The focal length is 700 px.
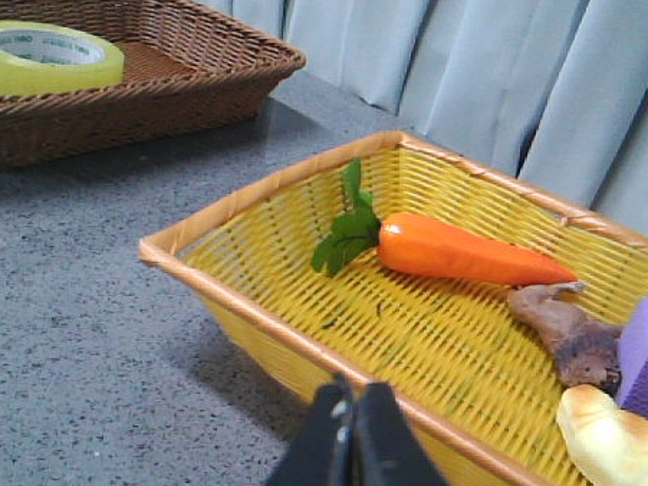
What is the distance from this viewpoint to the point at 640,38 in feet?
1.95

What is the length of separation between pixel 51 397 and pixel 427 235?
0.807 ft

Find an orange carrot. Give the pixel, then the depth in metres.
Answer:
[464, 252], 0.463 metres

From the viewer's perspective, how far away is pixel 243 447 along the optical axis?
33.3cm

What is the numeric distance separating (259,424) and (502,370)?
15.6 cm

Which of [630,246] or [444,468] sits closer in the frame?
[444,468]

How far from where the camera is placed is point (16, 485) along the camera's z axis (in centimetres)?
29.2

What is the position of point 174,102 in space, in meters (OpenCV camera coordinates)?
(-0.115, -0.108, 0.548)

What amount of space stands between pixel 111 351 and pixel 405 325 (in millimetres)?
172

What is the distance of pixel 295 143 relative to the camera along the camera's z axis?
65.2 centimetres

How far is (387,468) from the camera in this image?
8.5 cm

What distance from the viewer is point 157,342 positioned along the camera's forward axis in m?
0.38

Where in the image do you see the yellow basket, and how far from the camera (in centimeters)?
(250,206), 40.5 centimeters

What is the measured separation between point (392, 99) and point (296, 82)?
0.367ft

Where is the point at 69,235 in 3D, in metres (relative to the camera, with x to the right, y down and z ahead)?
(-0.158, -0.005, 0.448)

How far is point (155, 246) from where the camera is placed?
341mm

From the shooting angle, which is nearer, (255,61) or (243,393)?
(243,393)

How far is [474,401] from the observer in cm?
38.8

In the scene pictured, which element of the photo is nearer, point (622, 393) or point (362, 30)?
point (622, 393)
